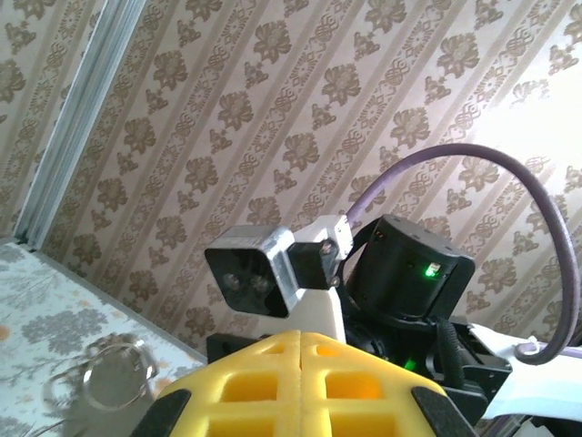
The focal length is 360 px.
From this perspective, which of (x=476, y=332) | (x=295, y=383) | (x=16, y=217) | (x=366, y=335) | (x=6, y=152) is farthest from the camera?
(x=16, y=217)

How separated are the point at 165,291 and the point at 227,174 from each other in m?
0.284

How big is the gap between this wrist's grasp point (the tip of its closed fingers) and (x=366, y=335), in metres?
0.155

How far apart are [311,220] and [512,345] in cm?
41.0

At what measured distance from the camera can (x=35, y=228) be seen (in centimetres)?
72.3

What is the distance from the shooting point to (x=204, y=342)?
0.747 meters

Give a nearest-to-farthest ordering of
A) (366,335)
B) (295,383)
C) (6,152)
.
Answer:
1. (295,383)
2. (366,335)
3. (6,152)

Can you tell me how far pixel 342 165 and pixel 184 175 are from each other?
301 millimetres

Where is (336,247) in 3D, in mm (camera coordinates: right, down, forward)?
(21, 14, 174)

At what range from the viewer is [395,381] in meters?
0.066

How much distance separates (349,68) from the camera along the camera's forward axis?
0.605m

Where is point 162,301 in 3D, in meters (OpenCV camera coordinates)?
(-0.277, 0.173, 0.741)

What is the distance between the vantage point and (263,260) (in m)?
0.158

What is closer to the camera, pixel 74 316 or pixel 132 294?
pixel 74 316

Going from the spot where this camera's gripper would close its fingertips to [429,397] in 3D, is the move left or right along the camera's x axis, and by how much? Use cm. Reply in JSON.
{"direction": "right", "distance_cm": 2.2}

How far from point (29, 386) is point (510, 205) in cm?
78.4

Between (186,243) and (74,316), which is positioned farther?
(186,243)

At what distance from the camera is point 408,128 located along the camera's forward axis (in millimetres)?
612

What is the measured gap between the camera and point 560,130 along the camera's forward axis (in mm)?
583

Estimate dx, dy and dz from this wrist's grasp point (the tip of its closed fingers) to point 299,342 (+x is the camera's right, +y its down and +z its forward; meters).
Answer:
(-0.001, -0.005, -0.011)

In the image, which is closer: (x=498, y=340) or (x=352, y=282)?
(x=352, y=282)

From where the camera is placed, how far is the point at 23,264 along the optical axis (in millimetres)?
635

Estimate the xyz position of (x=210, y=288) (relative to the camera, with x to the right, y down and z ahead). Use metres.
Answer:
(-0.170, 0.140, 0.720)

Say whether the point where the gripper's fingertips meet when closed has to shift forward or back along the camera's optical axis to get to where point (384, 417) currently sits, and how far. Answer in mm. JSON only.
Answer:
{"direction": "back", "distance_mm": 35}

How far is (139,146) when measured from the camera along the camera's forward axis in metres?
0.680

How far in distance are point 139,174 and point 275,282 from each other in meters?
0.618

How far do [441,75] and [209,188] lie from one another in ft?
1.495
